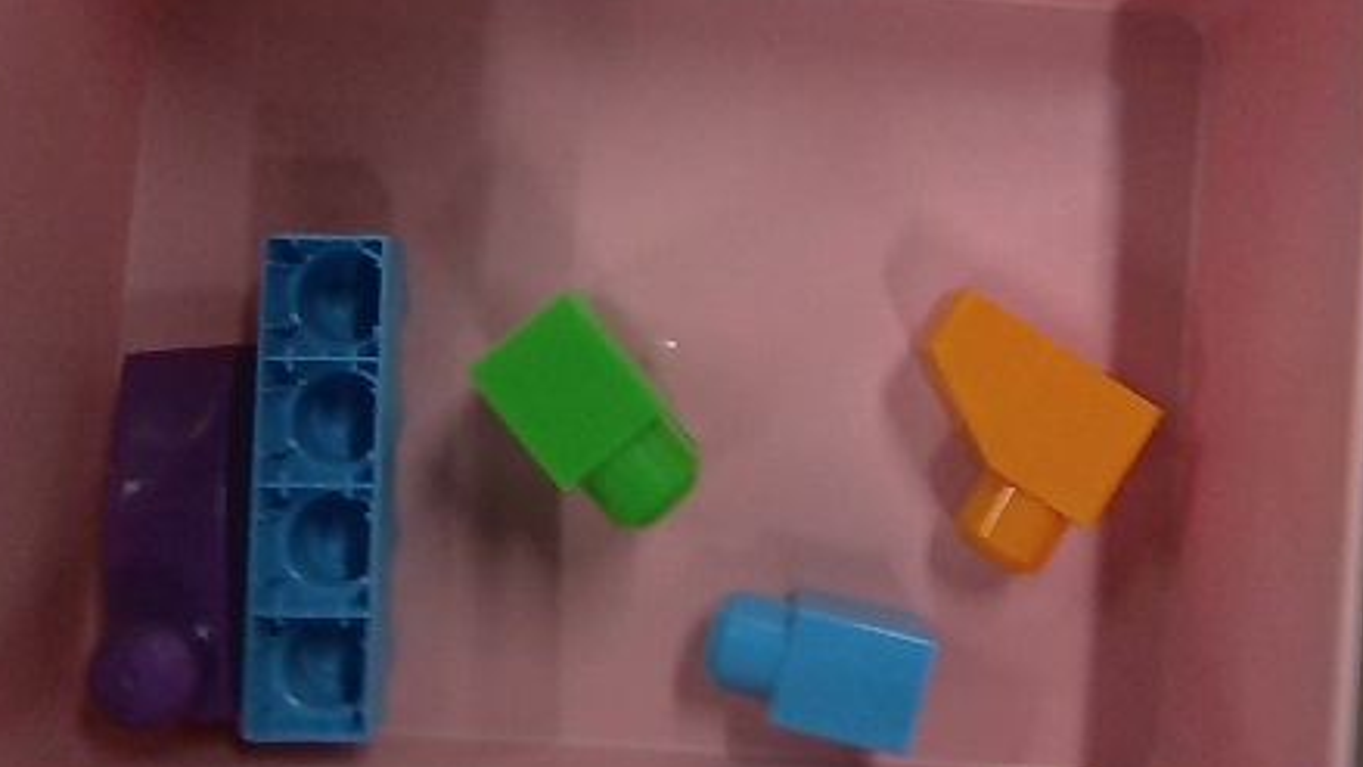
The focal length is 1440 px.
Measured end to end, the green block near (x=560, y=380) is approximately 6 cm.
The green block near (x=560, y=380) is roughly 3 cm across.
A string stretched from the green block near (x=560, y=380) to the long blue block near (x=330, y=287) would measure 7 cm.
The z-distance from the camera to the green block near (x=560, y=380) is 36 cm.
